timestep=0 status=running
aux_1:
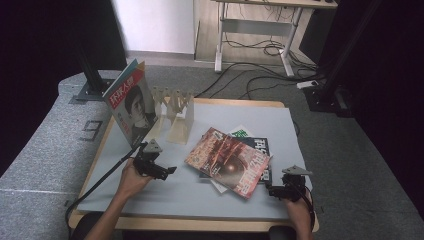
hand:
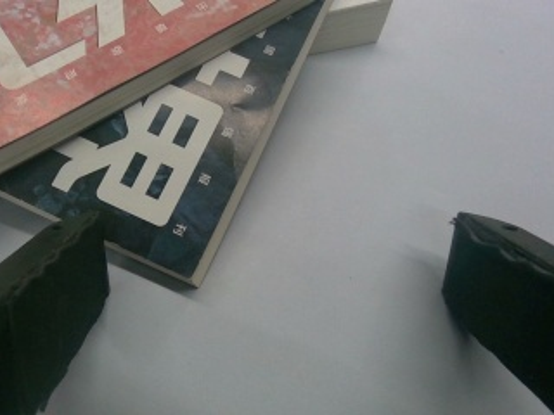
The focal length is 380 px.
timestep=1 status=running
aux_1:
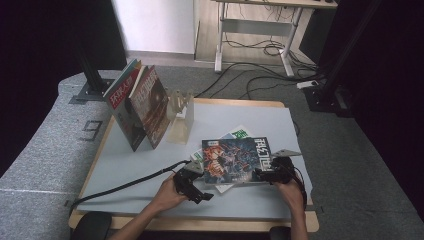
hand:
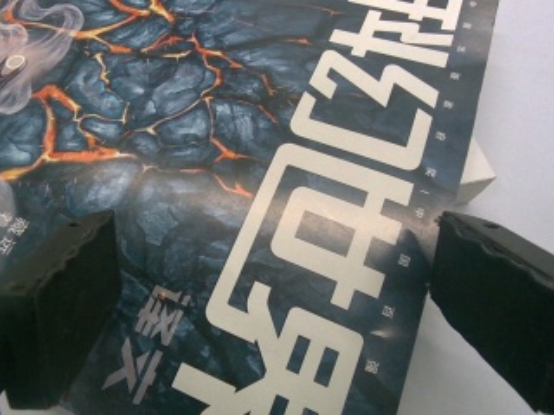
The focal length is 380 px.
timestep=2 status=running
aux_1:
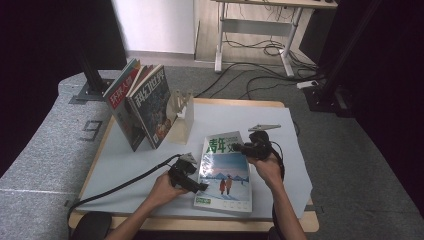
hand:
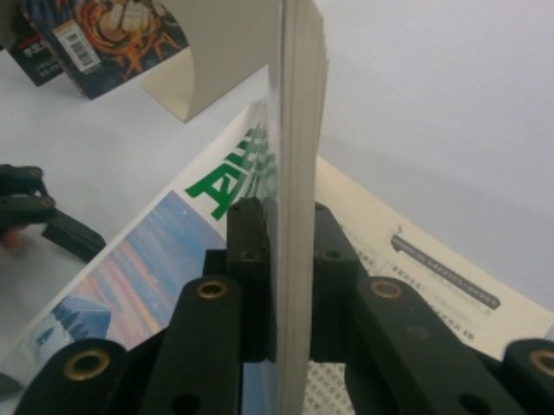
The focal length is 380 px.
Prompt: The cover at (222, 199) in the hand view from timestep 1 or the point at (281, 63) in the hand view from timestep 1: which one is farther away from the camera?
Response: The point at (281, 63) in the hand view from timestep 1

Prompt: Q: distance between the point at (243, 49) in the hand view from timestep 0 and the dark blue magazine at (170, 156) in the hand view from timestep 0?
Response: About 3.9 cm

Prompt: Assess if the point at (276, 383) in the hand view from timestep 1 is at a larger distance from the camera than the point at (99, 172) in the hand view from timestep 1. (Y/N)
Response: N

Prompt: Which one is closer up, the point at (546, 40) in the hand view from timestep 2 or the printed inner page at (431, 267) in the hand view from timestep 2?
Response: The printed inner page at (431, 267) in the hand view from timestep 2

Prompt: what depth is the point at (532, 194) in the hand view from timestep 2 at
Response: About 21.5 cm

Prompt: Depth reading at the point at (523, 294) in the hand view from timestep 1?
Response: About 6.8 cm

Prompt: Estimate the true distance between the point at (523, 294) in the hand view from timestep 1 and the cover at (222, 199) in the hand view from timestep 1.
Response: About 6.6 cm

